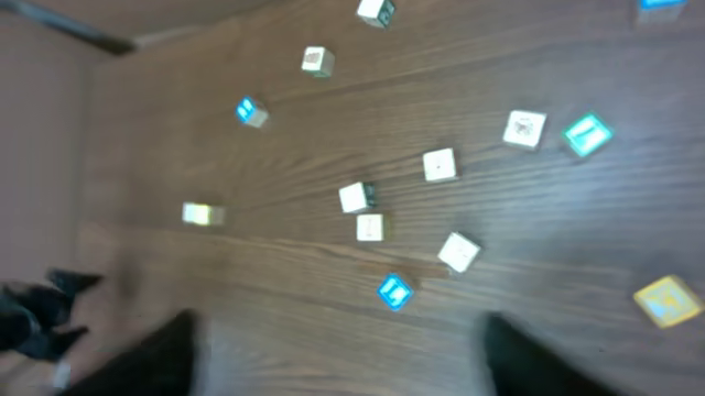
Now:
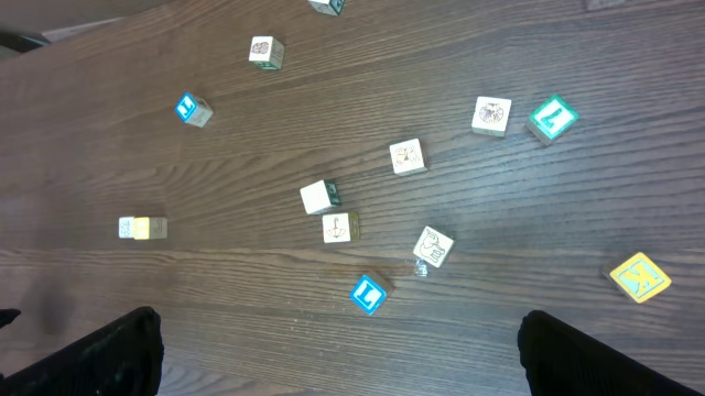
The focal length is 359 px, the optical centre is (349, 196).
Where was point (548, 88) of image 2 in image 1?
[585, 105]
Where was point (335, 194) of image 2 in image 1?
[371, 196]
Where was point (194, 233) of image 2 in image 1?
[246, 223]
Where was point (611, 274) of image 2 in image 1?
[637, 295]
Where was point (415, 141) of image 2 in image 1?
[448, 151]
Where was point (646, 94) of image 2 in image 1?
[692, 113]
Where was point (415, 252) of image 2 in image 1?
[440, 256]
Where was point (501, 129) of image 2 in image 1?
[532, 143]
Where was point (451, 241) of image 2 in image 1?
[476, 249]
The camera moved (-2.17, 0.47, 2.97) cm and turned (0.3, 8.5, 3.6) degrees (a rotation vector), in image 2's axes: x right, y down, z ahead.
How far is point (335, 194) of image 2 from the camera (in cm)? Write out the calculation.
Match in image 1: (371, 196)
Lens distortion: small
With the camera's turn undone = (371, 196) rotated by (-0.3, -8.5, -3.6) degrees = (318, 198)
Disparity in x = 318 - 335 = -17 px
Pixels from centre = 318 - 349 = -31 px
Depth = (focal length * move right - pixels from centre * move ahead) / disparity = (359 * (-2.17) - (-31) * 2.97) / (-17) = (-779.03 - (-92.07)) / (-17) = -686.96 / (-17) = 40.4 cm
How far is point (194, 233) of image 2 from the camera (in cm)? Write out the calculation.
Match in image 1: (246, 223)
Lens distortion: small
With the camera's turn undone = (246, 223) rotated by (-0.3, -8.5, -3.6) degrees = (187, 235)
Disparity in x = 187 - 194 = -7 px, too small to triangulate
Depth by eye ~ 50.2 cm
